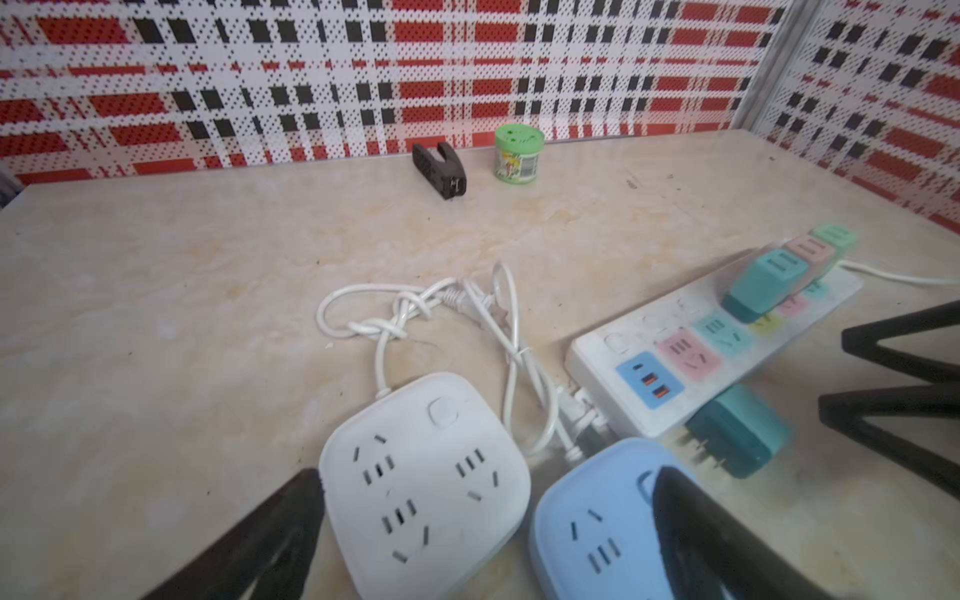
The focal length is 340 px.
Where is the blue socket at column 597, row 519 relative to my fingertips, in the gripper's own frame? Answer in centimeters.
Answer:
6 cm to the right, then 8 cm down, then 4 cm forward
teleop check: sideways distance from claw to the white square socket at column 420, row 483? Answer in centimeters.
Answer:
3 cm to the left
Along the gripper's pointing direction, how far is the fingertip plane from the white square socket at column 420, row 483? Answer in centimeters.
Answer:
6 cm
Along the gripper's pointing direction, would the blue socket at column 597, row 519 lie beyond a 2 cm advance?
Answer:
Yep
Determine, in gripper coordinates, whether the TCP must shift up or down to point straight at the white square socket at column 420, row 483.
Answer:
Down
